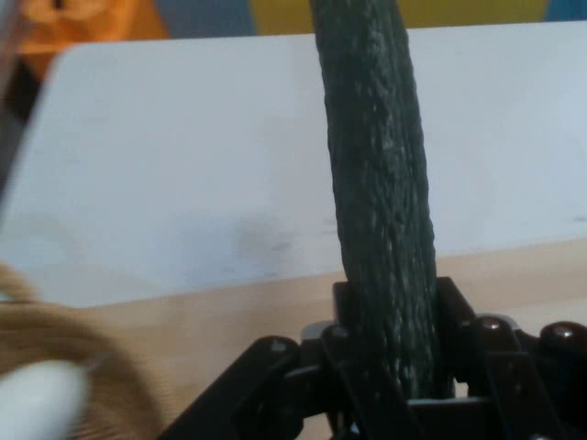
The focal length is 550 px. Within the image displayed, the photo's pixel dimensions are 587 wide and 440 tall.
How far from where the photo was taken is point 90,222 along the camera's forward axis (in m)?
0.47

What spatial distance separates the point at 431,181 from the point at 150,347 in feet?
0.83

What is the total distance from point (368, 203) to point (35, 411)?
0.855 feet

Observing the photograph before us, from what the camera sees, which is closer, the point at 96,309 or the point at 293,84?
the point at 96,309

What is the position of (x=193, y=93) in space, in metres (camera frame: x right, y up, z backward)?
(-0.097, 0.122, -0.535)

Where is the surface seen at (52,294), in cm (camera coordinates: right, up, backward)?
(-18.8, -5.9, -43.7)

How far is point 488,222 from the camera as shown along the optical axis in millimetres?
428

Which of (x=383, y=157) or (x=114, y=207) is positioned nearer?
(x=383, y=157)

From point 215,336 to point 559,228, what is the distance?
0.874ft

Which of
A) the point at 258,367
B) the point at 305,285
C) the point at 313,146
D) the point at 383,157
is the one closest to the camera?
the point at 258,367

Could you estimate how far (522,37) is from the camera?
526mm

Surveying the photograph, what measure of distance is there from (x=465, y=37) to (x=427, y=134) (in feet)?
0.41

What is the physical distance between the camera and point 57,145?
518mm

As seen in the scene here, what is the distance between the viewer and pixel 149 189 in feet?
1.58

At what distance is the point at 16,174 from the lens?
0.50m

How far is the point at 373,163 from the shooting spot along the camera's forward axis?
0.508 feet

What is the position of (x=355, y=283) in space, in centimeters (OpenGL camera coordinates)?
(1.7, -1.8, -15.6)

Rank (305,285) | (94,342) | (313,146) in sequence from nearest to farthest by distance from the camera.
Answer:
(94,342)
(305,285)
(313,146)

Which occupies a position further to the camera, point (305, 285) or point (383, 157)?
point (305, 285)

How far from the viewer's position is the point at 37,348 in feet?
1.17

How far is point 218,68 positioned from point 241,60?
2.4cm

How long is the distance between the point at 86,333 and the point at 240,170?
0.644 feet

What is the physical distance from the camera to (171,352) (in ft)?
1.29
